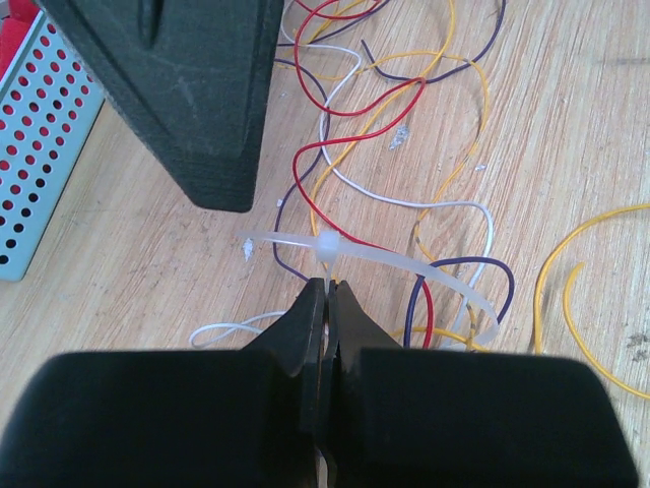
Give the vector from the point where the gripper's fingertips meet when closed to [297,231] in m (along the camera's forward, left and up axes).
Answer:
(0.094, 0.011, 0.026)

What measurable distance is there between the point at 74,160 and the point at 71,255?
10.9 cm

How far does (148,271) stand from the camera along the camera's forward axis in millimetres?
288

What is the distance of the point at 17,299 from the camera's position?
0.348 metres

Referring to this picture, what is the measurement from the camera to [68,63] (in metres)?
0.374

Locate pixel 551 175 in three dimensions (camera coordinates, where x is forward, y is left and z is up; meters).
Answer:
(0.190, -0.109, 0.034)

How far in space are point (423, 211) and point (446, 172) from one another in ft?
0.084

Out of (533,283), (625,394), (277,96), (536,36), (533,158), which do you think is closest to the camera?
(625,394)

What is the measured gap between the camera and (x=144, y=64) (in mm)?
72

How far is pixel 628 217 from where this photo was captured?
0.170 metres

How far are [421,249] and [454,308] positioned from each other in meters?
0.034

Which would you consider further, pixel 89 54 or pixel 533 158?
pixel 533 158

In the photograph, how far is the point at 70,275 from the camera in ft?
1.075

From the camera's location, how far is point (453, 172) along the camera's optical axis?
0.212 meters

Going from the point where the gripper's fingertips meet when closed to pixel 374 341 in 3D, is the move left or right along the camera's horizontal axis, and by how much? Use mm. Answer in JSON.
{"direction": "right", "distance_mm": 17}

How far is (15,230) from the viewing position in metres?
0.347

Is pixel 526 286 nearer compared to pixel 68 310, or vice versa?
pixel 526 286

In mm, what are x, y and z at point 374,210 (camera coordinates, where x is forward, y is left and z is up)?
(225, -28, 19)

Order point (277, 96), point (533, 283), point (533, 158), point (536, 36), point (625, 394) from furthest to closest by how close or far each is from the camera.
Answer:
1. point (277, 96)
2. point (536, 36)
3. point (533, 158)
4. point (533, 283)
5. point (625, 394)

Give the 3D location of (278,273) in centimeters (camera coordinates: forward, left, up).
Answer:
(23.7, 2.8, -1.7)

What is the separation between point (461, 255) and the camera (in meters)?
0.194

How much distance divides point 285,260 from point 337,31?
18.0 centimetres

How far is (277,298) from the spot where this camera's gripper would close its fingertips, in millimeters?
85

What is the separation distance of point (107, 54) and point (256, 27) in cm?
2.7

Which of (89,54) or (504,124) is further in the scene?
(504,124)

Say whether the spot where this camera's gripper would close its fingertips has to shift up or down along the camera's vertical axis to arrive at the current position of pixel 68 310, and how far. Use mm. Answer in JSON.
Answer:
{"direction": "down", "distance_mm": 34}

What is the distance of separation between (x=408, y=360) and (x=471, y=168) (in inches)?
7.67
